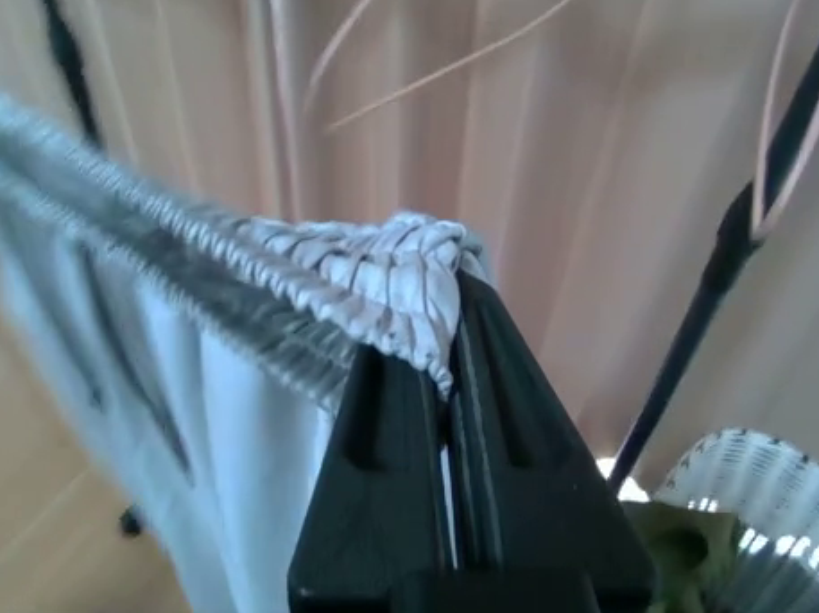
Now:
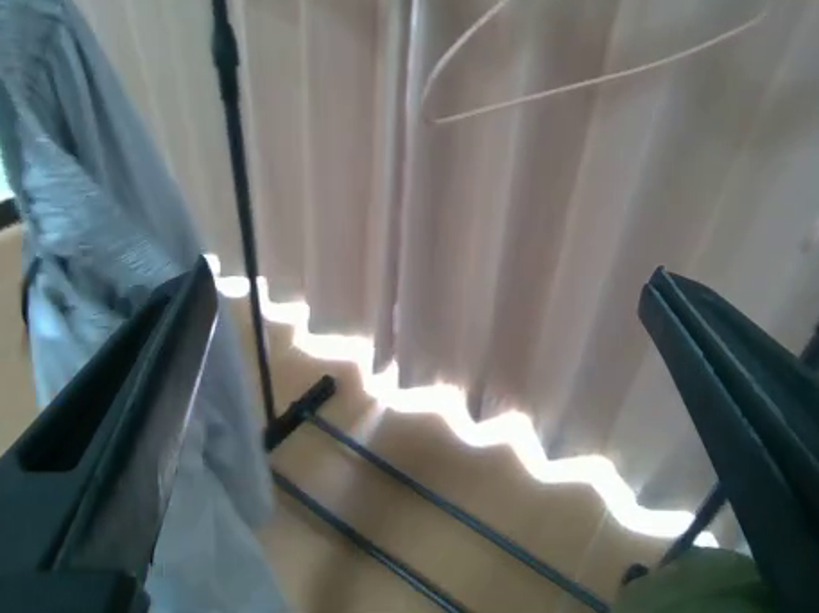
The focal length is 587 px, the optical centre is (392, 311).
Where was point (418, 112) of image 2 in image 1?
[299, 99]
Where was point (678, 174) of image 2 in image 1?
[560, 134]
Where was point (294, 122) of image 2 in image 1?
[165, 119]
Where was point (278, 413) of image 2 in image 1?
hidden
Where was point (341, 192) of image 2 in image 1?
[228, 188]
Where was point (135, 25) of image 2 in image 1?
out of view
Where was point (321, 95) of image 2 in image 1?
[189, 88]
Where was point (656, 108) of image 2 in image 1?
[531, 70]
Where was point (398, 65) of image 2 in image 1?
[266, 48]
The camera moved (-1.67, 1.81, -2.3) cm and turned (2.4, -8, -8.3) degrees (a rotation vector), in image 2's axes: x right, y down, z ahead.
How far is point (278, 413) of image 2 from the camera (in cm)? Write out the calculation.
Match in image 1: hidden, so can't triangulate
Depth ≈ 122.4 cm
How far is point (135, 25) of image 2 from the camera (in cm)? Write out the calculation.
Match in image 1: out of view, so can't triangulate
Depth ≈ 107.2 cm
